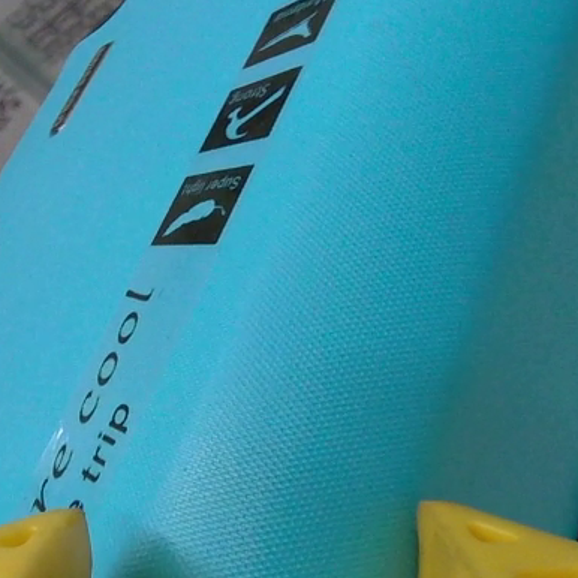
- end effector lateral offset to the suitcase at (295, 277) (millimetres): right 9
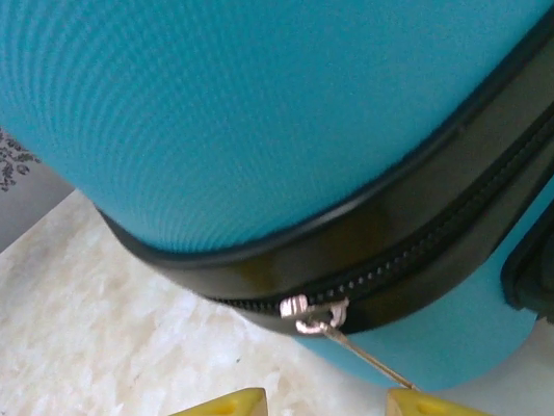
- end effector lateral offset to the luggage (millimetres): right 18
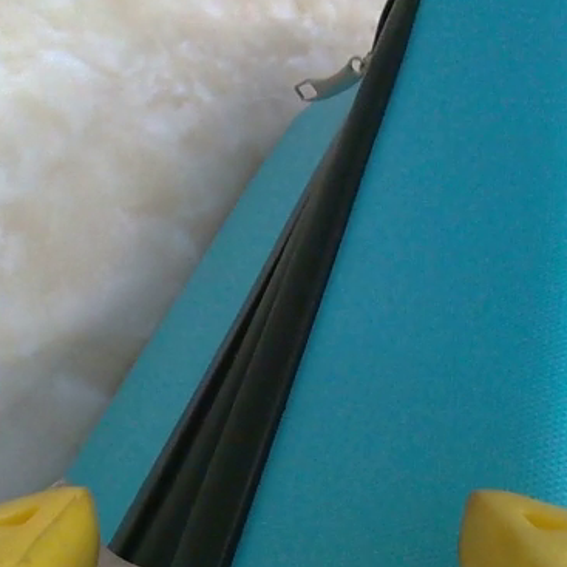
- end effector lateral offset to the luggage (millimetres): right 45
